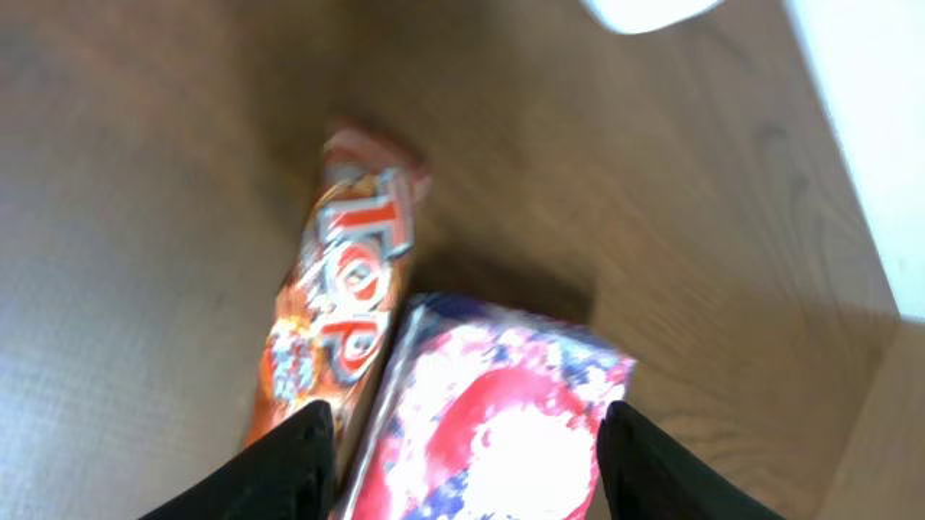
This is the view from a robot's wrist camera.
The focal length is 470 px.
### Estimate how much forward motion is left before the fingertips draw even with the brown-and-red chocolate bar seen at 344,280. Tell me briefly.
Estimated 9.2 cm.

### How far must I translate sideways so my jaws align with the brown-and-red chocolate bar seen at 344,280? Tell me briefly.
Probably 4.7 cm left.

